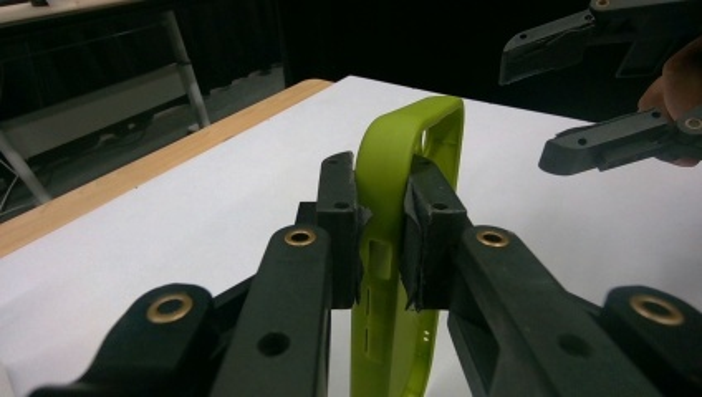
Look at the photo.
Operator: What distance is the case at [389, 248] from the camera at in millimetres? Tell me briefly.
Robot: I'd estimate 94 mm.
Operator: Pixel [588, 291] is how far from the camera in millimetres? Tell me briefly.
Robot: That's 262 mm.
Operator: Can you tell how far pixel [464, 153] is from the camera in millimetres? Tell me briefly.
Robot: It's roughly 422 mm from the lens.
Operator: Would pixel [469, 166] be more than 600 mm from the camera in this shot? True or false?
Robot: False.
Operator: Please report the distance between the lens and pixel [668, 207]. In millimetres, please. Tell me briefly.
Robot: Maybe 331 mm.
Operator: Farther one, pixel [101, 161] or pixel [19, 301]? Tell me briefly.
Robot: Pixel [101, 161], by depth.
Operator: Report the depth value at pixel [90, 285]. In millimetres, please. Tell me briefly.
Robot: About 291 mm.
